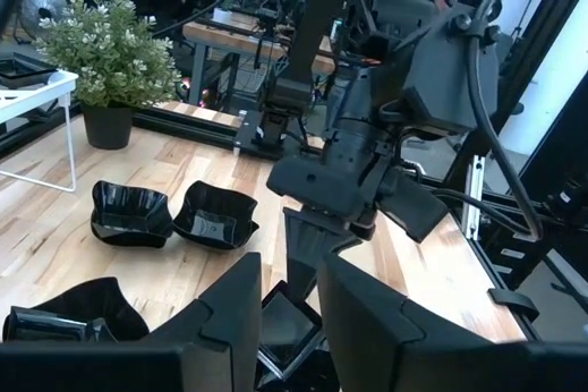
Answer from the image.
Poking the plant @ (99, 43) so it moves toward the image's vertical centre line: right or left side?
Answer:
left
For the plant to be kept by the crop, which half of the frame should be trimmed off, left or right?
Answer:
right
